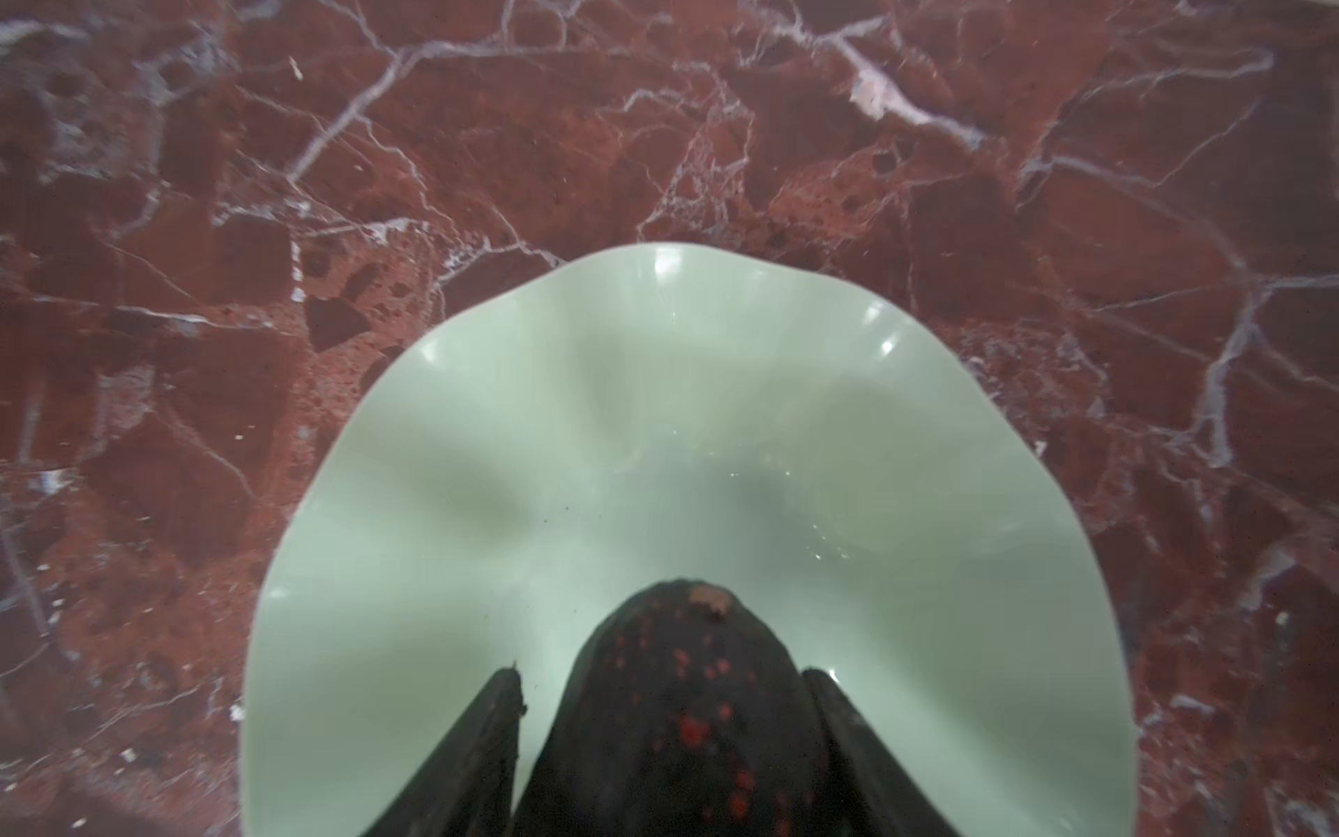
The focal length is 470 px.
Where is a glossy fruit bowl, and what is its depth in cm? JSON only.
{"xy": [685, 411], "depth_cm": 17.6}
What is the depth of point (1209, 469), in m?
0.190
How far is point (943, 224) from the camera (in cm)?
21.0
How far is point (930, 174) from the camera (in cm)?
21.5
